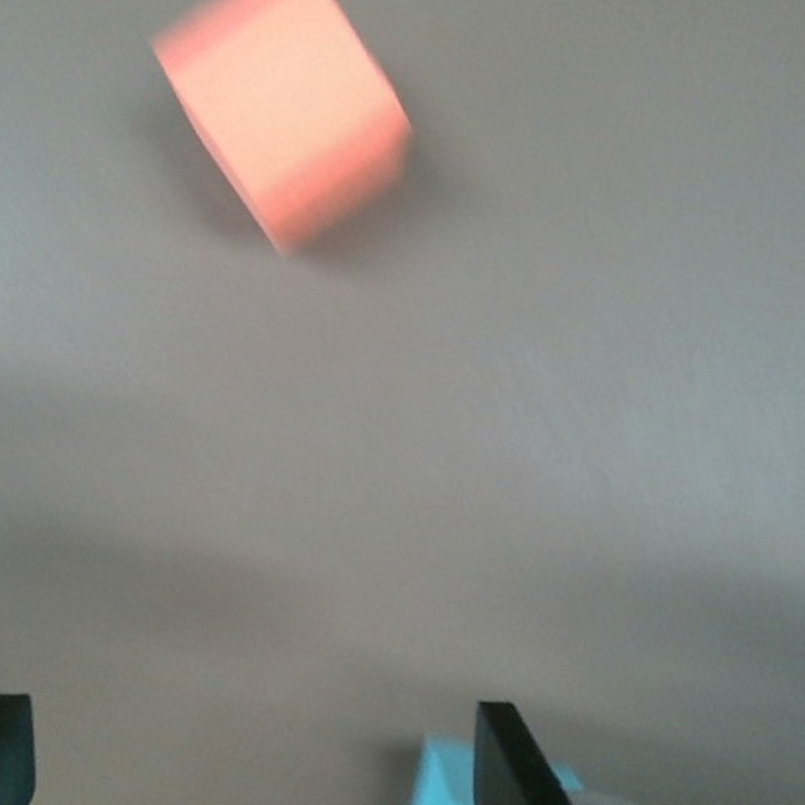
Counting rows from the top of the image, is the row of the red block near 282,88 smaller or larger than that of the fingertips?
smaller
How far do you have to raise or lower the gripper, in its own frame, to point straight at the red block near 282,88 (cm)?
up by 17.5cm
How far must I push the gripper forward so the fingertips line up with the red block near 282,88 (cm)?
approx. 9.7cm
